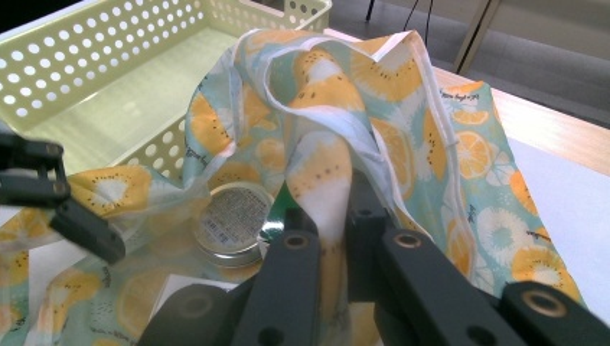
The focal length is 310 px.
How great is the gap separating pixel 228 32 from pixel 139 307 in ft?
1.181

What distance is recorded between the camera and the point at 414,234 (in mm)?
73

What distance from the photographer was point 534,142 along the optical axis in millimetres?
337

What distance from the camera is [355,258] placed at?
80 mm

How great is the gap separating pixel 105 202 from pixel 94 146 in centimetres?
16.9

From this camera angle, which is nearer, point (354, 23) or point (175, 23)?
point (175, 23)

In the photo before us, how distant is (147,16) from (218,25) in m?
0.092

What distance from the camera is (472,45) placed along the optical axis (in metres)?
1.326

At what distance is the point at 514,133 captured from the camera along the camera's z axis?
34.6 cm

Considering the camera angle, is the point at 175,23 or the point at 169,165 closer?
the point at 169,165

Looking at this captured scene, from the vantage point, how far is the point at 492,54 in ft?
5.005

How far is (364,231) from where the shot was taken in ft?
0.253

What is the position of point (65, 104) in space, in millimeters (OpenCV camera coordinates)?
(-259, -74, 336)

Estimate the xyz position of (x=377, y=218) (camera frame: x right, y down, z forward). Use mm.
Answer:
(18, 11, 76)

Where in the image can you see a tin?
[234, 219]

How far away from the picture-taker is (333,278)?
0.277 ft

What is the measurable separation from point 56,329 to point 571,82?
186.8cm

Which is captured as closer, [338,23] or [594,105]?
[594,105]
